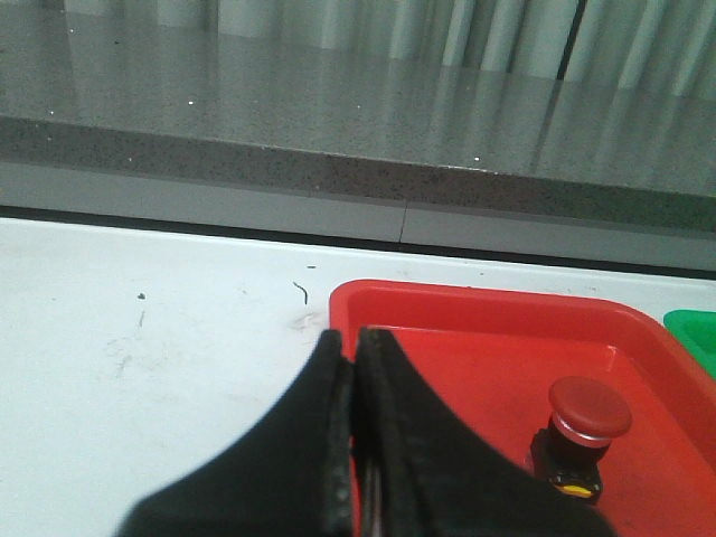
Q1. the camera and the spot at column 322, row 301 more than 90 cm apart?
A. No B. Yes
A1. A.

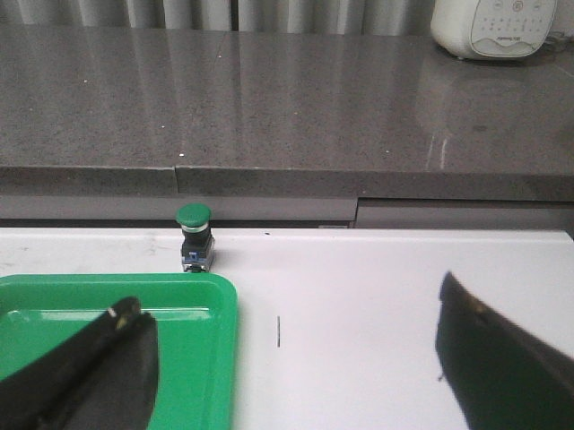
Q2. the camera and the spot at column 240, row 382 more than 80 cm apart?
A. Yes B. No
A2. B.

